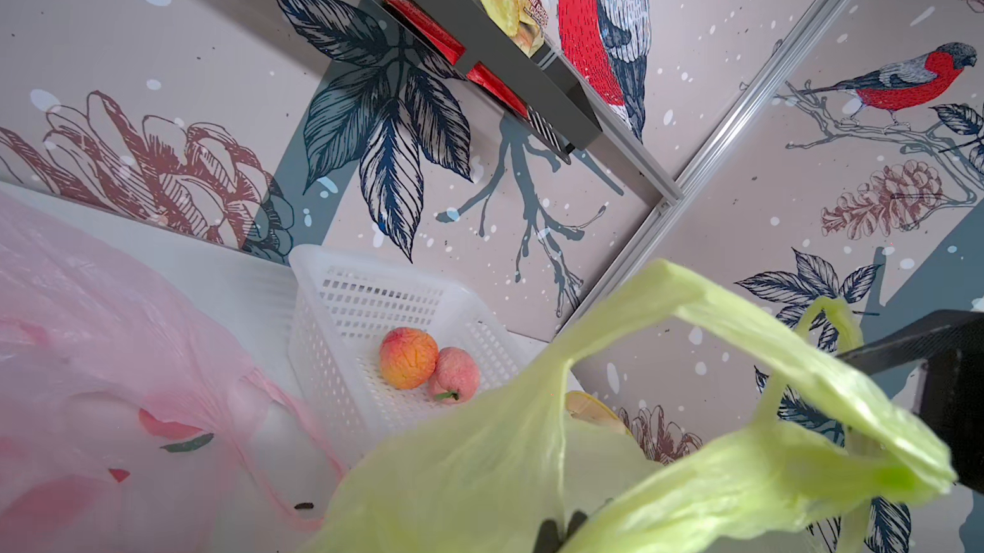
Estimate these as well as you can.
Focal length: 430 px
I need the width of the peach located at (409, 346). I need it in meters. 0.062 meters
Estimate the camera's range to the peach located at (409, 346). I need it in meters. 0.484 meters
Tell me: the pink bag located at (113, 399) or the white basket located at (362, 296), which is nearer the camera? the pink bag
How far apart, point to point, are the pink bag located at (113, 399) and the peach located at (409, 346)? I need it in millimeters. 235 millimeters
